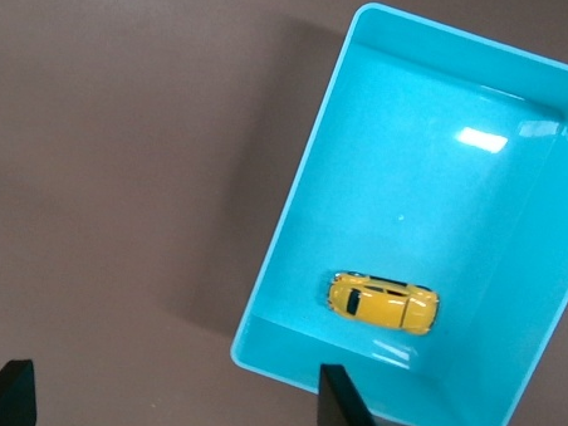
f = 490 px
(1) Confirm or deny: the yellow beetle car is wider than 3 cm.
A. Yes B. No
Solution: A
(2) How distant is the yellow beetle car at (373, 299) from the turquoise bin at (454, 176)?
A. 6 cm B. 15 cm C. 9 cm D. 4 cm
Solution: B
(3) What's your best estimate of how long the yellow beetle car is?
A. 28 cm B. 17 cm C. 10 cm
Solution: C
